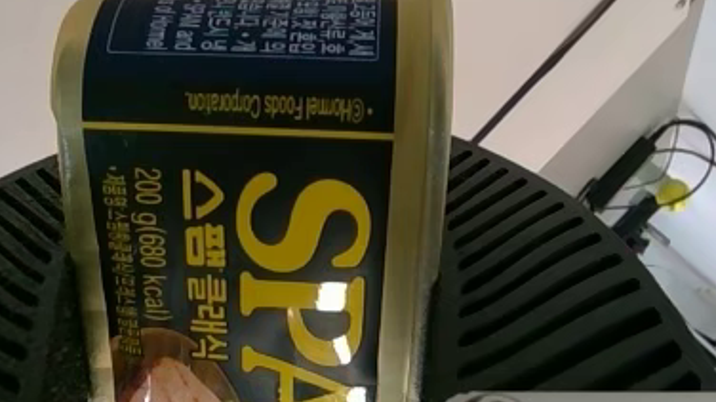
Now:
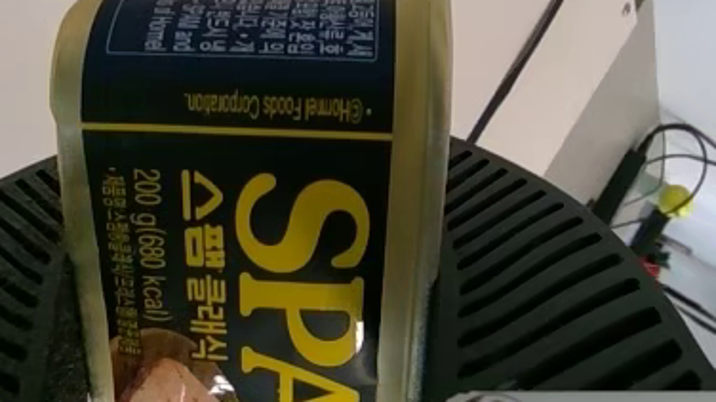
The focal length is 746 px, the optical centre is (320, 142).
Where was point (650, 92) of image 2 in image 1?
[676, 85]
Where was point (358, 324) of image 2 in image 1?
moved
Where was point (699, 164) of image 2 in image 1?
[705, 164]
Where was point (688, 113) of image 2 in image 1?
[705, 111]
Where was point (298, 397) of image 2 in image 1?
moved
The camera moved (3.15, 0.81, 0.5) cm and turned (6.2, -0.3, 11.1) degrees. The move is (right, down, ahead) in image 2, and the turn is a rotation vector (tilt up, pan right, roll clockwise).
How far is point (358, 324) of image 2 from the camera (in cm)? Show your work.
Same point in image 1: it moved, so can't triangulate
Estimated depth ≈ 9.8 cm
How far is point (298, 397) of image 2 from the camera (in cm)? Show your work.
Same point in image 1: it moved, so can't triangulate
Estimated depth ≈ 10.4 cm
